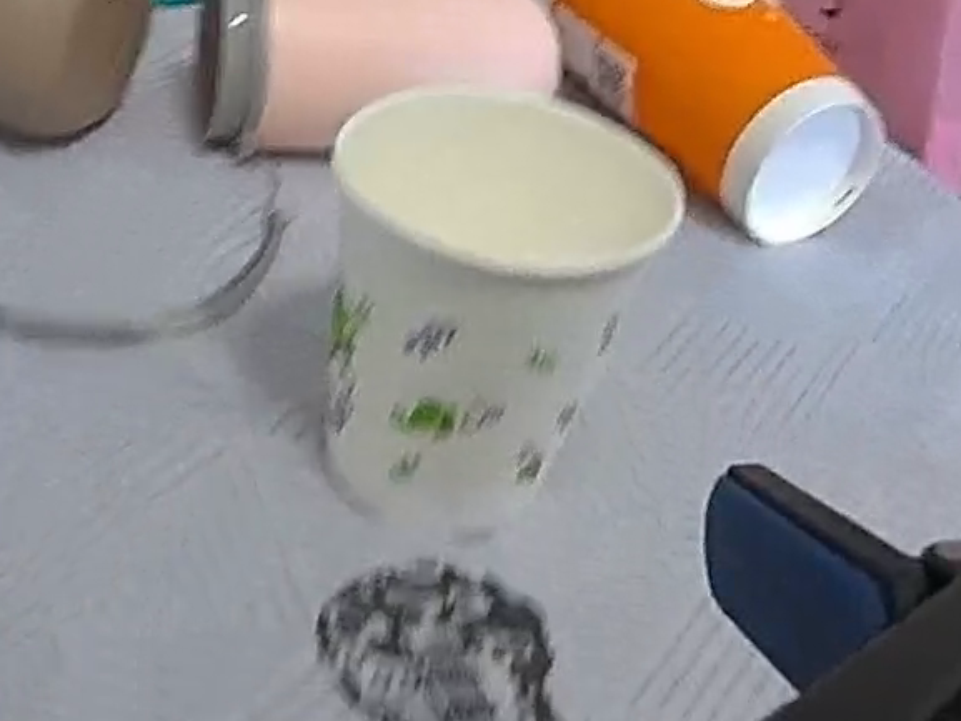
* **grip width for the white paper cup near (508, 220) (cm):** 5.7
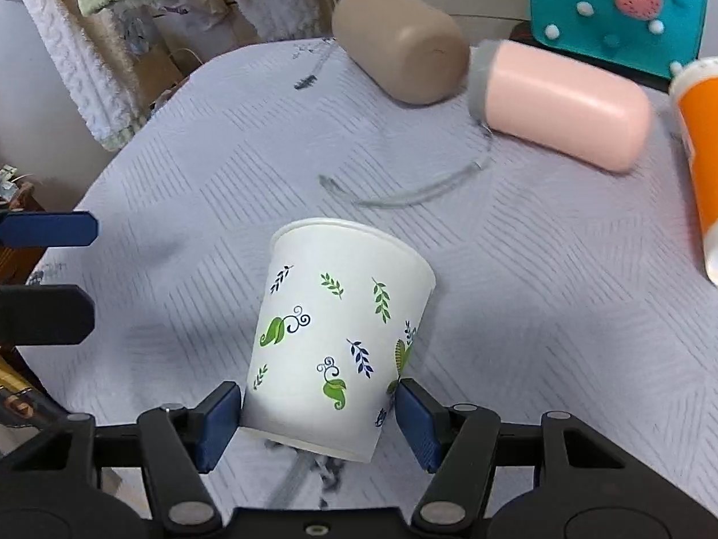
* **grip width for the white cup (cm):** 5.1
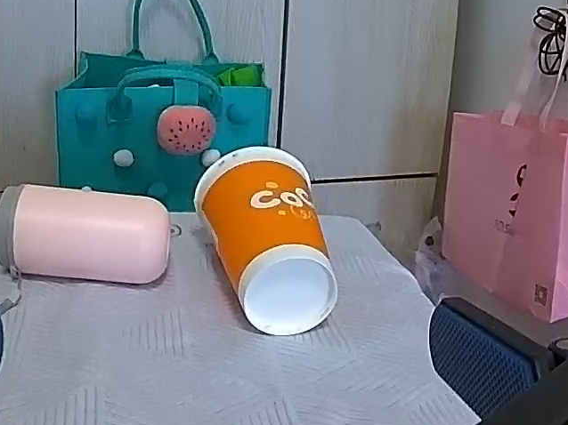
* **grip width for the orange cup (cm):** 6.9
